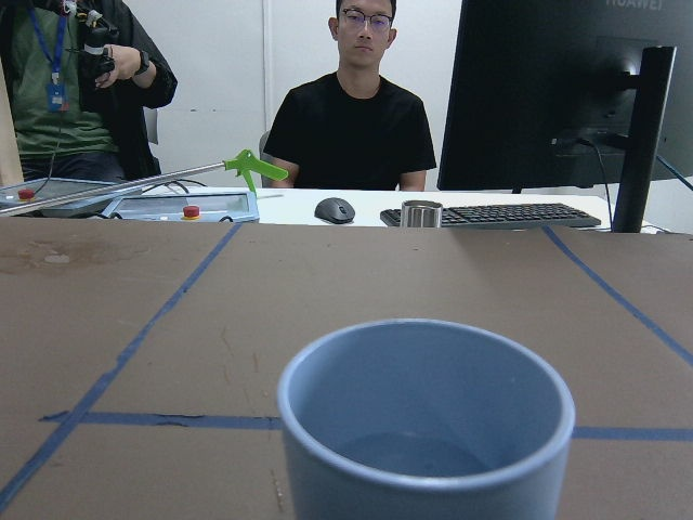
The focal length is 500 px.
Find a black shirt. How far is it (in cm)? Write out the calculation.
Position in the image: (348, 143)
Endpoints: (272, 131), (429, 131)
Apparent size = 429 - 272 = 157 px
Real size: about 48.9 cm
Depth = focal length * real size / apparent size = 500 * 48.9 / 157 = 155.7 cm
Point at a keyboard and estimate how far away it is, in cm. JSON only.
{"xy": [554, 213], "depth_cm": 106.9}
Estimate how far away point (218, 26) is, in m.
2.34
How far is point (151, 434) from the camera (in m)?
0.27
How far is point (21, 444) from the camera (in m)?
0.26
